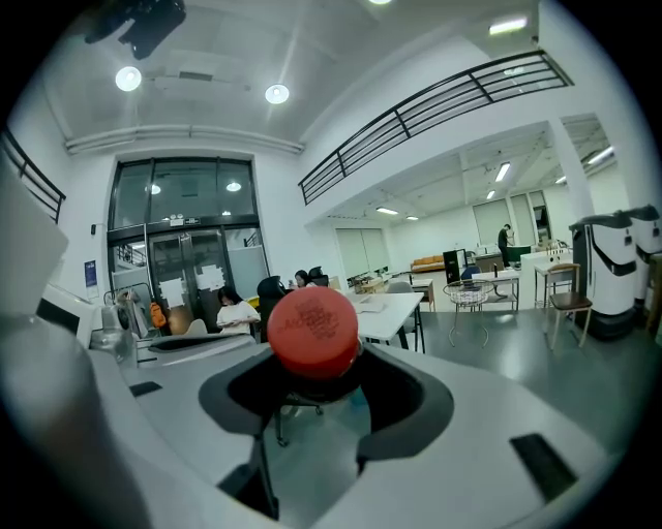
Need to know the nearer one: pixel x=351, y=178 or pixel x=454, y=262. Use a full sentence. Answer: Looking at pixel x=351, y=178 and pixel x=454, y=262, the camera sits closer to pixel x=351, y=178.
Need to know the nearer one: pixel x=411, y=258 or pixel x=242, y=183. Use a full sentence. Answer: Looking at pixel x=411, y=258 and pixel x=242, y=183, the camera sits closer to pixel x=242, y=183.
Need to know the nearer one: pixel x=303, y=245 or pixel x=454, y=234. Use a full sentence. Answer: Looking at pixel x=303, y=245 and pixel x=454, y=234, the camera sits closer to pixel x=303, y=245.
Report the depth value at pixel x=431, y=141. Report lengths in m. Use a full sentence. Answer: Pixel x=431, y=141 sits 1.62 meters from the camera.
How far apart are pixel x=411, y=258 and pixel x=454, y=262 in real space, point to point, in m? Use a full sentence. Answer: Measured point to point, pixel x=411, y=258 and pixel x=454, y=262 are 2.46 meters apart.
